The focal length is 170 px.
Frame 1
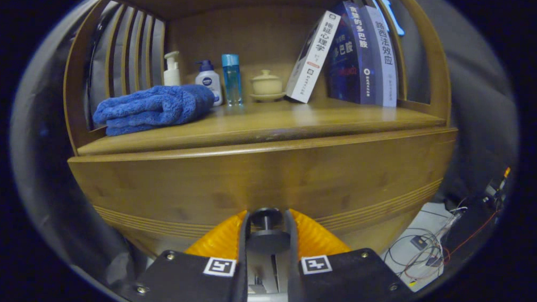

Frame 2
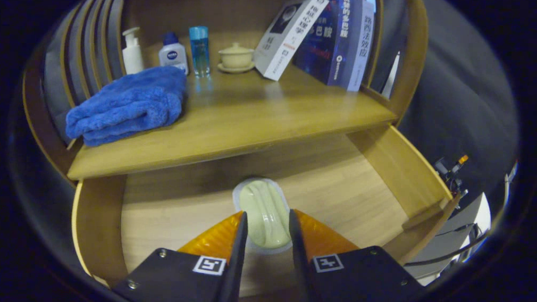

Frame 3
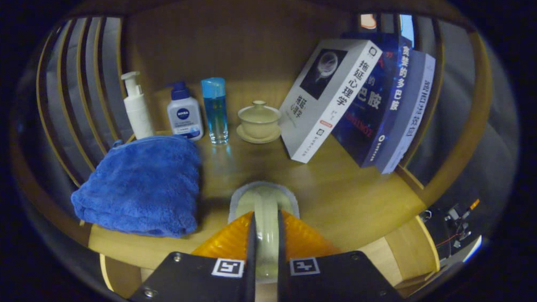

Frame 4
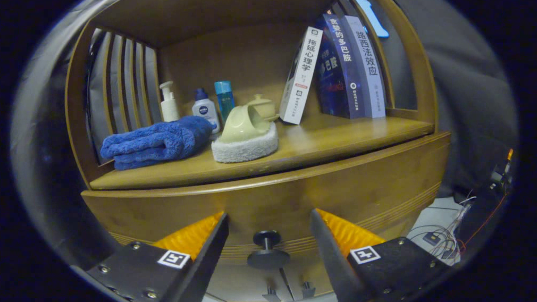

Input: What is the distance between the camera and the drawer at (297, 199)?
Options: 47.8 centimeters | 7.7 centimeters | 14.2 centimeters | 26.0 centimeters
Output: 14.2 centimeters
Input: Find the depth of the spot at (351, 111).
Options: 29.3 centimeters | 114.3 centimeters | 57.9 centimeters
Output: 29.3 centimeters
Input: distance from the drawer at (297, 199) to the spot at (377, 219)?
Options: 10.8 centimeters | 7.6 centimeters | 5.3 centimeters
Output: 10.8 centimeters
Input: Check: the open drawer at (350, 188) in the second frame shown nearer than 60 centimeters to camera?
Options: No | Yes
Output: Yes
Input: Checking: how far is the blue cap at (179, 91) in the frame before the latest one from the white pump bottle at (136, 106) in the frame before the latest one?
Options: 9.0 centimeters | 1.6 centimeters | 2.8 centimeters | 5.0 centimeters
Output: 9.0 centimeters
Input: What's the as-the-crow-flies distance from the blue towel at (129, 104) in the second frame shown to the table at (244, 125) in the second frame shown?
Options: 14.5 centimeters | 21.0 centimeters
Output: 14.5 centimeters
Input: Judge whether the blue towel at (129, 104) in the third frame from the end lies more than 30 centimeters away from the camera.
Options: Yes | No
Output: No
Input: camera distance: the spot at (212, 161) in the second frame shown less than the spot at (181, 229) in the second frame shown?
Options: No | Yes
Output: No
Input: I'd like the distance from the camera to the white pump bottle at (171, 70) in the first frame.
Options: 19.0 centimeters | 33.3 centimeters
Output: 33.3 centimeters
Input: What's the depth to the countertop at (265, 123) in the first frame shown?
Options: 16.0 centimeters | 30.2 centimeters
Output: 16.0 centimeters
